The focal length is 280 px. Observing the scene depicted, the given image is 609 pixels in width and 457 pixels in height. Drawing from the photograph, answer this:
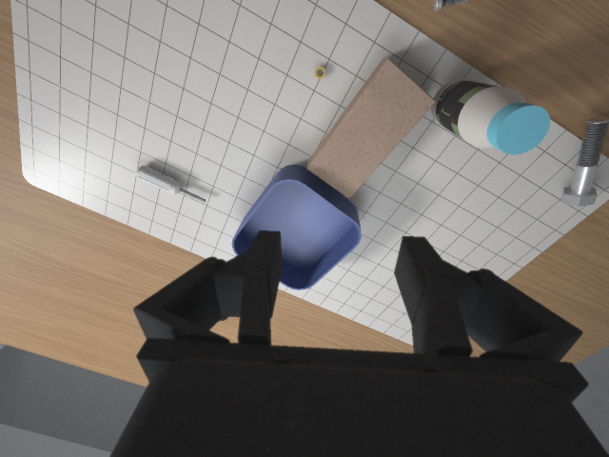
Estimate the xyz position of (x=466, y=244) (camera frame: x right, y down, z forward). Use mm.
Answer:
(207, 20, 355)

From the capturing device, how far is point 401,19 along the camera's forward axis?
0.242m

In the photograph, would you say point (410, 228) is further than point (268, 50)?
Yes

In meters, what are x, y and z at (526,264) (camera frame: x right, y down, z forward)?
(0.290, 0.047, 0.364)

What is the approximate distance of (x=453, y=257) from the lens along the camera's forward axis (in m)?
0.368

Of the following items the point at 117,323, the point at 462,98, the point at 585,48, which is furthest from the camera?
the point at 117,323

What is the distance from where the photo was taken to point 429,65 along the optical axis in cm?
25.8

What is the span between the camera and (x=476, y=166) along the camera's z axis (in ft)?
0.993

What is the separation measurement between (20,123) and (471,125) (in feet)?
1.514

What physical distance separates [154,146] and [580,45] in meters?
0.424

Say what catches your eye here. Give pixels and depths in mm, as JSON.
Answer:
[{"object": "screwdriver", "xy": [163, 182], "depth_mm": 325}, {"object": "bolt", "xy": [443, 3], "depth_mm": 230}, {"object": "box", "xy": [369, 128], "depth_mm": 262}, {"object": "nut", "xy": [317, 75], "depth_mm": 265}, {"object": "bottle", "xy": [490, 116], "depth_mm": 187}, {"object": "tray", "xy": [303, 225], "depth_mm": 356}]

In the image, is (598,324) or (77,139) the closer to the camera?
(77,139)

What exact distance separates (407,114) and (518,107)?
9.5 cm

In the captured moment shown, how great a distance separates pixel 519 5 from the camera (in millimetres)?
232

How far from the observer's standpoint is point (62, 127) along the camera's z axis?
1.037ft

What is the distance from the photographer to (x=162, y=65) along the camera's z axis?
0.902 feet

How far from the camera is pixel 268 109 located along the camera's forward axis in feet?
0.947

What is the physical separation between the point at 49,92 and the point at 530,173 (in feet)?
1.722
